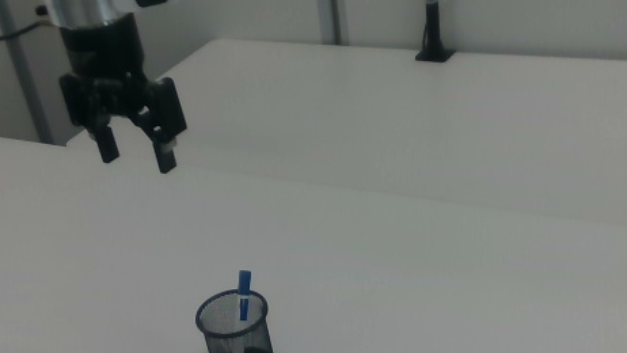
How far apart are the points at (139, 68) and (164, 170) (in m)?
0.112
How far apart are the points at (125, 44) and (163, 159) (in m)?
0.129
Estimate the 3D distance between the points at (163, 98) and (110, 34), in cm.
8.0
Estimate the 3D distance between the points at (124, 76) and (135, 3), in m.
0.078
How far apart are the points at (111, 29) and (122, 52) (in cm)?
2.4
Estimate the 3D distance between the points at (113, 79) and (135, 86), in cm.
2.8
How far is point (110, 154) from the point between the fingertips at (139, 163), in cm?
4.1
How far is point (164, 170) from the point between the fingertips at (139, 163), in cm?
4.7
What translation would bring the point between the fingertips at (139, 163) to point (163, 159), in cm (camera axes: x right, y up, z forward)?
3.4, 0.2, -3.6
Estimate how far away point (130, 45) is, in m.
0.830
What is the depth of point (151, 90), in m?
0.828
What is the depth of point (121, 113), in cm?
87.3
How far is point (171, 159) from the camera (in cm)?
88.8
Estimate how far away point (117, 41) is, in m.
0.816
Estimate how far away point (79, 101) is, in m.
0.907
